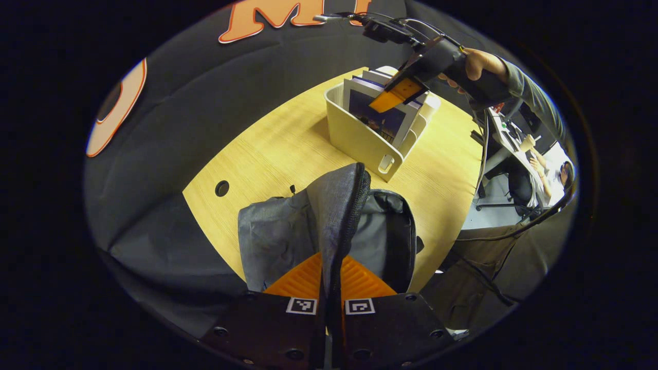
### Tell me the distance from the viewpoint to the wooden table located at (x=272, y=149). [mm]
474 mm.

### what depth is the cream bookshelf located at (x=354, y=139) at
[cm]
I'd estimate 37.1 cm.

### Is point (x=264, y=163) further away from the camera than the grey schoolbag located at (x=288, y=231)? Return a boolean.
True

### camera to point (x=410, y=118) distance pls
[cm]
25.5 cm.

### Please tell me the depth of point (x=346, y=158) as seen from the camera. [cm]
Depth: 45.7 cm.

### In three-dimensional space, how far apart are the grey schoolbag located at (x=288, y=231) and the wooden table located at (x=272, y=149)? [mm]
My estimate is 289 mm.

